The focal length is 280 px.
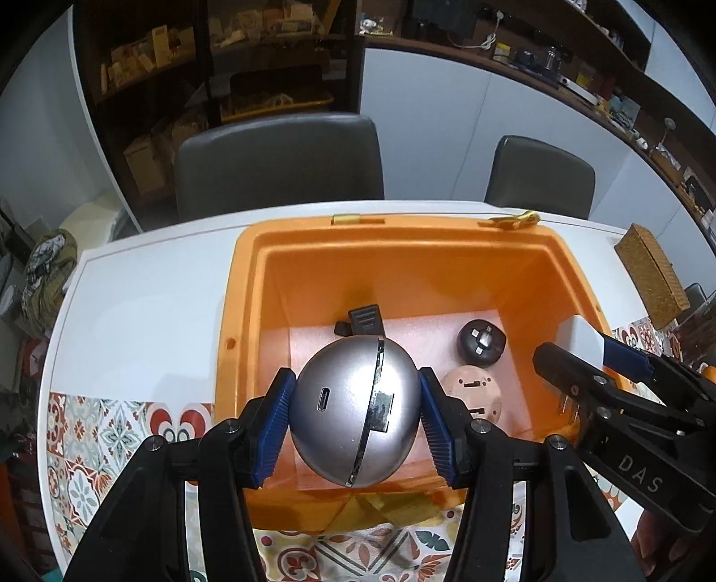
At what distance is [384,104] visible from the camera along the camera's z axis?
0.60 meters

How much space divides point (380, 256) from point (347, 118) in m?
0.34

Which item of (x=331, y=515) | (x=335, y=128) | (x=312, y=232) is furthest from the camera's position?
(x=335, y=128)

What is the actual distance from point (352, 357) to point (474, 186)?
41.09 inches

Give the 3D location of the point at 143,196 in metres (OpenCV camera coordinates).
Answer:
(-0.820, -0.421, 0.775)

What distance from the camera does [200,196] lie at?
40.8cm

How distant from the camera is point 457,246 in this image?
210 mm

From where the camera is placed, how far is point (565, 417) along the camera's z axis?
18.9cm

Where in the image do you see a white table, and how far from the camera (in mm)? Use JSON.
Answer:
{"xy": [148, 305], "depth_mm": 306}

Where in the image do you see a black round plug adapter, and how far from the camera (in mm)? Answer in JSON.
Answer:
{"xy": [481, 343], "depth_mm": 266}

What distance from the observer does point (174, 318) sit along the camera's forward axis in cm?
30.0

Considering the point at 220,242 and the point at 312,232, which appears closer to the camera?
the point at 312,232

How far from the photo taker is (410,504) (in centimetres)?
9.1

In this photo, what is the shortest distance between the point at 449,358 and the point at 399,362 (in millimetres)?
203

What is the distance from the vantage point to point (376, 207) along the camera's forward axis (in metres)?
0.42

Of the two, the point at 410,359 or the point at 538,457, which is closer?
the point at 538,457

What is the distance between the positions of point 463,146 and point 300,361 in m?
0.87

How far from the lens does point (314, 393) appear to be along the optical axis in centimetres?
9.9

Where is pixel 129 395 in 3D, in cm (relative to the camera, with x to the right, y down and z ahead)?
(-27.5, 11.1, 23.9)

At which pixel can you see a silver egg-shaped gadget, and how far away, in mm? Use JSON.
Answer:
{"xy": [356, 410], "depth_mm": 93}

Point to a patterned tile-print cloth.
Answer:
(94, 430)
